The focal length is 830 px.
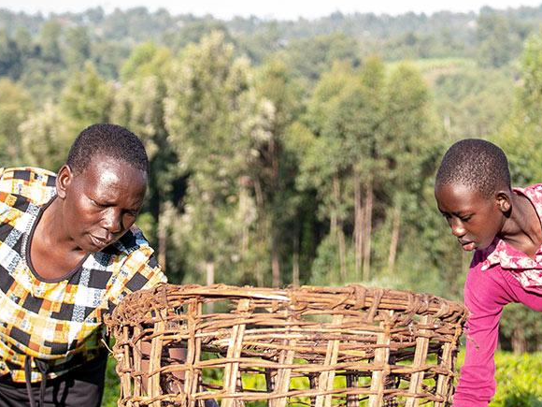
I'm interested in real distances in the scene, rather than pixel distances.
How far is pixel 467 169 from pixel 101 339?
156cm

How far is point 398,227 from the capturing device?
1342 inches

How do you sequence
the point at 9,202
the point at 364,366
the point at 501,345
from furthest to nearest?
the point at 501,345 → the point at 9,202 → the point at 364,366

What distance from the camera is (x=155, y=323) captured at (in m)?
1.98

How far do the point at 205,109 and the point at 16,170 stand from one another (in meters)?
28.5

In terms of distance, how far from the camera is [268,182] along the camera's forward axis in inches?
1421

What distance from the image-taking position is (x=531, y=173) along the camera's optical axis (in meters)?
24.7

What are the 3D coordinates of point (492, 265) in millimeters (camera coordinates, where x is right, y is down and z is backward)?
(781, 218, -2880)

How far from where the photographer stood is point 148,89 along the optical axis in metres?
34.9

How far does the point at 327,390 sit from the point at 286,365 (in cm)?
11

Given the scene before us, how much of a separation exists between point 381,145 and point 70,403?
30.9 m

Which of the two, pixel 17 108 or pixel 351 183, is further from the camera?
pixel 17 108

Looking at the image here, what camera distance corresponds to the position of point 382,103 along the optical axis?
109 feet

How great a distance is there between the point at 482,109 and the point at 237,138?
33582 millimetres

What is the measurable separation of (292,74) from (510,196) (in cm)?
4108

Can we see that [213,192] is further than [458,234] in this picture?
Yes

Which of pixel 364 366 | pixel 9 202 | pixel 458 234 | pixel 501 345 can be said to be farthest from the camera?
pixel 501 345

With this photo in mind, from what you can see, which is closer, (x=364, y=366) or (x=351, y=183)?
(x=364, y=366)

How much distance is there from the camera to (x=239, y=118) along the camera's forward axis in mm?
31858

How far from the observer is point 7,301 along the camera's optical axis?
123 inches

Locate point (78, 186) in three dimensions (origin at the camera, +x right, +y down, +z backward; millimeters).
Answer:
(-624, -54, -2721)

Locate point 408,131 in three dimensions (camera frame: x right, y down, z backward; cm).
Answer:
(555, -289, -3312)

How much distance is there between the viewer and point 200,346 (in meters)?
1.95
